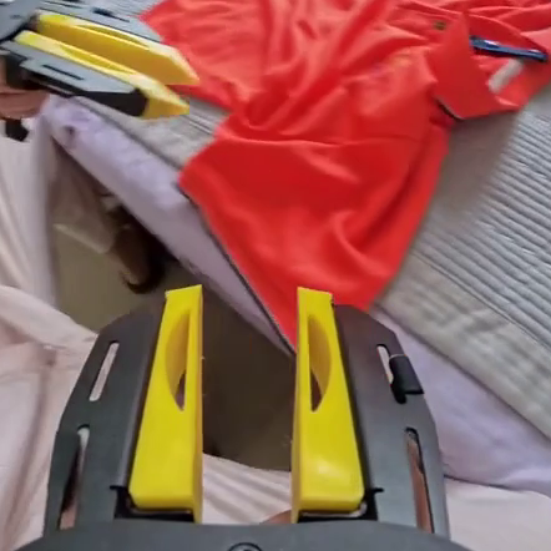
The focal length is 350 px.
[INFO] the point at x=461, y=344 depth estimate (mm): 222
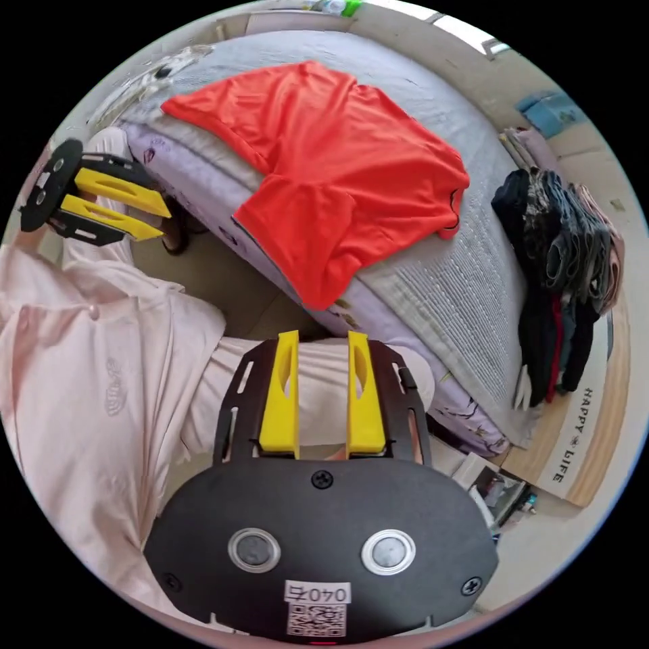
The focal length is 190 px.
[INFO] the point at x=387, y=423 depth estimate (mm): 65
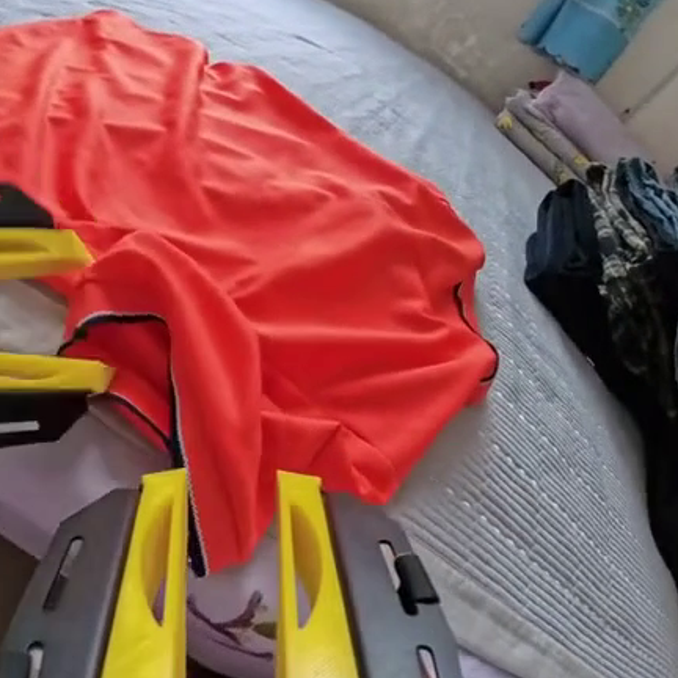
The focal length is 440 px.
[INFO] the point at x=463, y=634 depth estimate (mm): 261
